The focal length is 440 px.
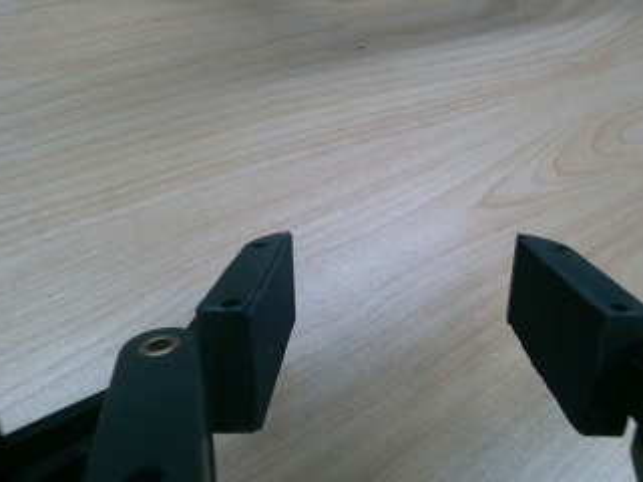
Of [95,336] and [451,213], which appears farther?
[451,213]

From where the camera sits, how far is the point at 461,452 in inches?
4.53

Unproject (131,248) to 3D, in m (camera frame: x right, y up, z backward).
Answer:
(-0.058, -0.002, -0.141)

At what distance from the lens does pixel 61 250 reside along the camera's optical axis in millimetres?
138

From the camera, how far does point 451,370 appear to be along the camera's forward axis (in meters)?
0.128

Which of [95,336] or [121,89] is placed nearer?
[95,336]

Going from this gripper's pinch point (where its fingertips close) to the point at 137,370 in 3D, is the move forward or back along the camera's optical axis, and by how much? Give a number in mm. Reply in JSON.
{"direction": "back", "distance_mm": 50}

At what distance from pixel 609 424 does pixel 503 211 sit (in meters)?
0.109

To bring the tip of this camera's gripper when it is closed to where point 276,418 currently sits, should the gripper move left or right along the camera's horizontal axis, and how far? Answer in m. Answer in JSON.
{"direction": "left", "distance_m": 0.032}

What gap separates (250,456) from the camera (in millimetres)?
110

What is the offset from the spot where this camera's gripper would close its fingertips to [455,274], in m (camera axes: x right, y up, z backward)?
(0.026, -0.004, -0.035)

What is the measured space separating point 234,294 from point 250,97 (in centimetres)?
13.2

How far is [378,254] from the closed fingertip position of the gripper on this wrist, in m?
0.037

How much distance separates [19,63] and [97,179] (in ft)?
0.233

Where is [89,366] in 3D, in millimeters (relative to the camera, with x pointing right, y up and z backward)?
(-60, -33, -119)

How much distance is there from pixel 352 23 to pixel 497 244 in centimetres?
14.7

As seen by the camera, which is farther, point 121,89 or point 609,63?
point 609,63

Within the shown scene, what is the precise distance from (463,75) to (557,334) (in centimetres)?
17.4

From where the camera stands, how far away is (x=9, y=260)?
0.440 ft

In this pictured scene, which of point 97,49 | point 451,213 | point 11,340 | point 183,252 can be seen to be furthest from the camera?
point 97,49

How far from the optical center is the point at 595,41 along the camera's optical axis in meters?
0.256

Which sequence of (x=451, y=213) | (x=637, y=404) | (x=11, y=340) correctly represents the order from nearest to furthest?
(x=637, y=404) < (x=11, y=340) < (x=451, y=213)

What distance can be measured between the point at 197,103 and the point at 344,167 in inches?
2.57

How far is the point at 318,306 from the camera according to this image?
13.6 cm

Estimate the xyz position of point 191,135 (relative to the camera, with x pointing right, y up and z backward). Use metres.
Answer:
(-0.048, 0.040, -0.170)

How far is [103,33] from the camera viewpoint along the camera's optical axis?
0.200m

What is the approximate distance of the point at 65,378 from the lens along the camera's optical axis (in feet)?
0.383
